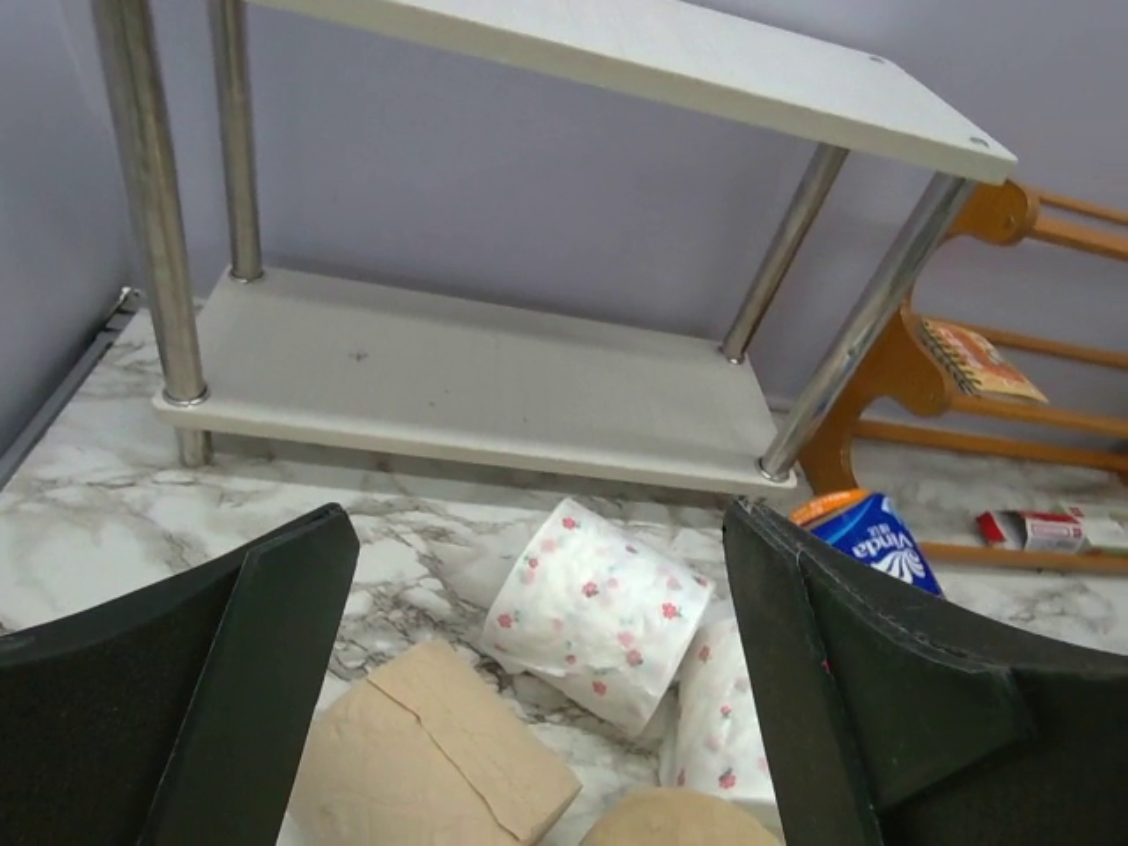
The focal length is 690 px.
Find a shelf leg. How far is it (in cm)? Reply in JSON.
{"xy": [945, 194], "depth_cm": 41.0}
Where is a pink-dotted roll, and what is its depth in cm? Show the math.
Pixel: (596, 612)
Endpoints: (513, 571), (680, 663)
Span in the image = sqrt((680 - 513)^2 + (663 - 571)^2) = 191 px
True span: about 11.2 cm
Distance = focal length * true span / span in the image = 690 * 11.2 / 191 = 40.5 cm
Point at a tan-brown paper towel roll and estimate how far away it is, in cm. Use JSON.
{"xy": [663, 815], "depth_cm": 31.9}
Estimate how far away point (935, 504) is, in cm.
70.7
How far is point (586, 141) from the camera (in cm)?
58.7
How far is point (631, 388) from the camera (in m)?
0.62
